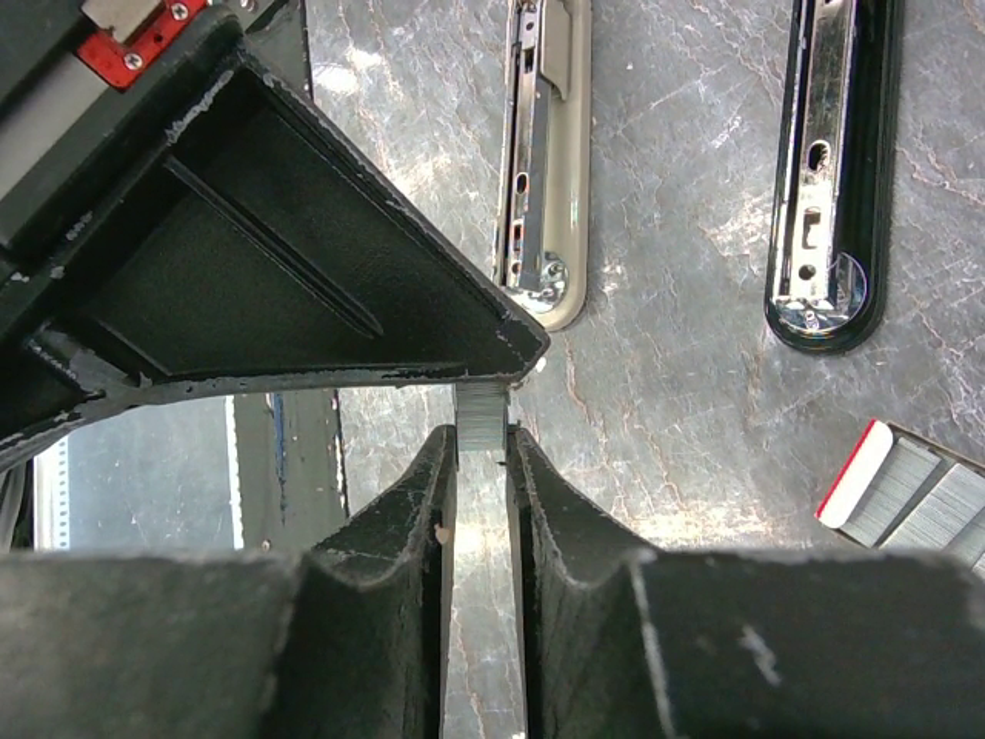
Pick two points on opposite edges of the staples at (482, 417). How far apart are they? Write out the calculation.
Physical span ≈ 1.2 cm
Endpoints: (456, 417), (507, 417)
Span in the image = 507 − 456 = 51 px
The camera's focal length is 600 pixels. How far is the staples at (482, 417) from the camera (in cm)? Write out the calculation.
Depth = focal length × physical span / span in the image = 600 × 1.2 / 51 = 14.1 cm
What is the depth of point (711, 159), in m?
0.237
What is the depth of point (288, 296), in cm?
11.9
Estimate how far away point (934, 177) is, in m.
0.192
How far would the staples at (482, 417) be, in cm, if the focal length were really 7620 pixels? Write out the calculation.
Depth = focal length × physical span / span in the image = 7620 × 1.2 / 51 = 179.3 cm
